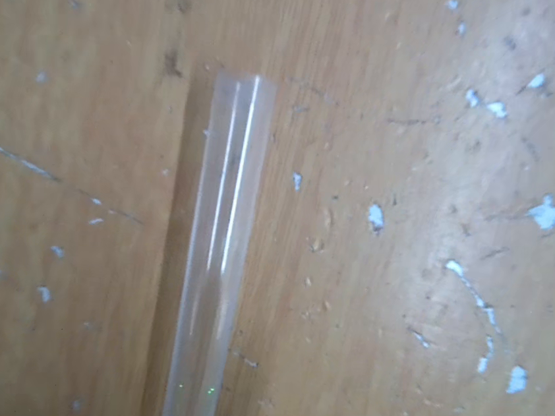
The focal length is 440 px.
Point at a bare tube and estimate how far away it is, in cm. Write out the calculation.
Pixel: (243, 99)
Endpoints: (173, 345), (227, 355)
Apparent span = sqrt((227 - 173)^2 + (355 - 345)^2) = 55 px
Actual span ≈ 1.6 cm
Depth = focal length * actual span / apparent span = 440 * 1.6 / 55 = 12.8 cm
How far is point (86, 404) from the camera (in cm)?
12.7
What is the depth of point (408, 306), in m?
0.133
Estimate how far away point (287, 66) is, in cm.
11.8
